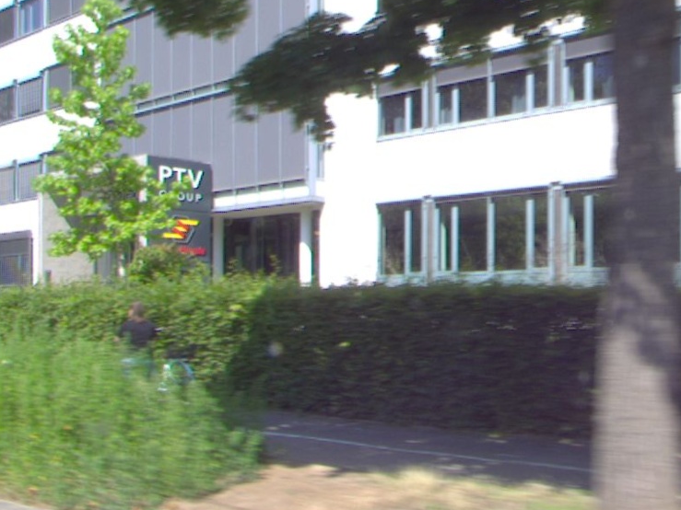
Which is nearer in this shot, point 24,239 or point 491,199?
point 491,199

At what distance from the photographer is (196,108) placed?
95.8ft

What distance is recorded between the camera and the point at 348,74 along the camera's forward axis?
7924 millimetres

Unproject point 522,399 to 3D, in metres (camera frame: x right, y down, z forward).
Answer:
(2.01, 1.55, 9.91)

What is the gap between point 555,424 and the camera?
9679 mm

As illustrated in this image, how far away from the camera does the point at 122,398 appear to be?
8.20 metres

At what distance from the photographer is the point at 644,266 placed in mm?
4877

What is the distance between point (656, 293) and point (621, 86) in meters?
1.17

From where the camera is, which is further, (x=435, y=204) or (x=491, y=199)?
(x=435, y=204)

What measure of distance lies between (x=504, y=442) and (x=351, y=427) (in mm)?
2294

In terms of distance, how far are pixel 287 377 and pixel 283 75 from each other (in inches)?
245

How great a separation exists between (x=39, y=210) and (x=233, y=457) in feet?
108

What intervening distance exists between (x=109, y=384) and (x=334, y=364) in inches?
159

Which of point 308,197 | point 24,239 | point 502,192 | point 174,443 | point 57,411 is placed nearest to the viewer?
point 174,443

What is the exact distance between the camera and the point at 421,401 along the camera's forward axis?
11.1 m

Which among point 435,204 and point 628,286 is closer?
point 628,286

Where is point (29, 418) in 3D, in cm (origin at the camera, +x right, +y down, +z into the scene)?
(-257, 135, 851)

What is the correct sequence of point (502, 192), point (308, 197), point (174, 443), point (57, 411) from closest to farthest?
point (174, 443), point (57, 411), point (502, 192), point (308, 197)

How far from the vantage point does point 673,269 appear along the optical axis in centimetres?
488

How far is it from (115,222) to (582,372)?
12.9 meters

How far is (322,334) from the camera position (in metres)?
12.5

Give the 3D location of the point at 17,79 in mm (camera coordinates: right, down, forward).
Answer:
(-12325, -6637, 40138)

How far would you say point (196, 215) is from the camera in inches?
1092
